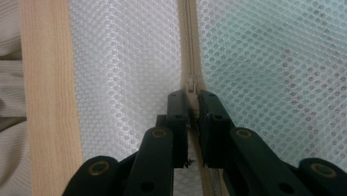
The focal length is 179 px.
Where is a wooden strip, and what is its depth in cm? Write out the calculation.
Pixel: (45, 82)
Edge pixels: (26, 98), (74, 95)
Size in pixels = √((74 - 26)² + (98 - 95)²) = 48 px
True size ≈ 3.9 cm
Distance from the camera = focal length · true size / size in pixels = 179 · 3.9 / 48 = 14.5 cm
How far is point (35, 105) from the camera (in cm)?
13.9
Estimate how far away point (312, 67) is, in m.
0.116
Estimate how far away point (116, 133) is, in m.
0.129
